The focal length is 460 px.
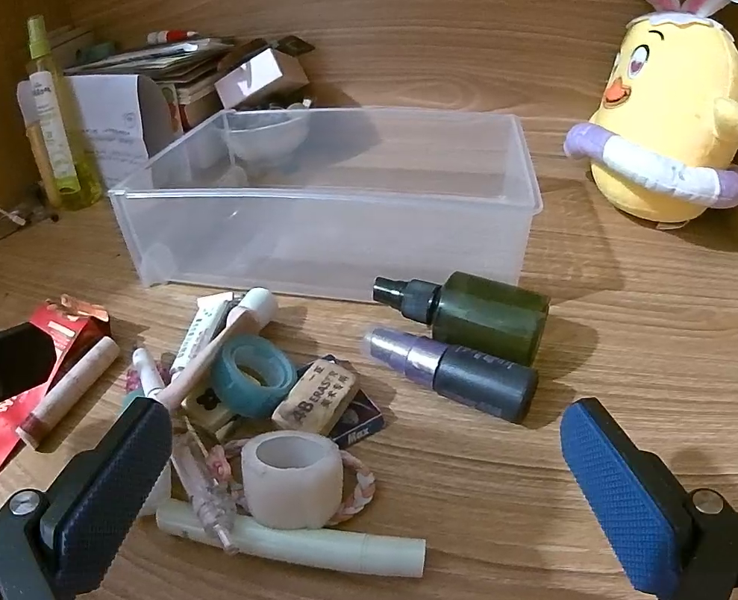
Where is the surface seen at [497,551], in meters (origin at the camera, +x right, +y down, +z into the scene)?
(0.050, 0.099, 0.156)

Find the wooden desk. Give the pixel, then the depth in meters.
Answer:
(636, 302), 0.261 meters

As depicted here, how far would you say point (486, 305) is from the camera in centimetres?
21.9

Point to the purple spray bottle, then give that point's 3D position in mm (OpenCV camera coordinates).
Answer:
(457, 366), at (39, 30, 204)

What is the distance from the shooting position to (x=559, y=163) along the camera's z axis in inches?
16.92

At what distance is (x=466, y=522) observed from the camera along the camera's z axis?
168 mm

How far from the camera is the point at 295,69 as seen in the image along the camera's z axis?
430mm

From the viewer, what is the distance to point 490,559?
6.04 inches

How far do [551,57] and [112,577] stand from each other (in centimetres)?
51.0

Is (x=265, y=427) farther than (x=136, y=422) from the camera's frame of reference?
Yes

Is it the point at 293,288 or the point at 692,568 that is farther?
the point at 293,288

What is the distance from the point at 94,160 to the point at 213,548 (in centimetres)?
43.0

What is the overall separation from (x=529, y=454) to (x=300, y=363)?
0.413ft

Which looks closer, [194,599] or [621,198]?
[194,599]

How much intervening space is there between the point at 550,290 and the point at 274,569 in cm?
22.3

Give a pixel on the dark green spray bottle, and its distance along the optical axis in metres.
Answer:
[479, 306], 0.220 metres

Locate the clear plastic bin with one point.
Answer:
[345,220]

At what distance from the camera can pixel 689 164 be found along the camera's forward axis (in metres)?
0.25

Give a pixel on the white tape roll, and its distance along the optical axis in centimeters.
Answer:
[292,477], 15.2 centimeters

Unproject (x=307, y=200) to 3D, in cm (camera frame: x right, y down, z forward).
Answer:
(-3.2, -5.2, 23.6)

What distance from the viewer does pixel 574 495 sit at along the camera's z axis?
17.0 centimetres

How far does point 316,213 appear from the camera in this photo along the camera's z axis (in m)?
0.24
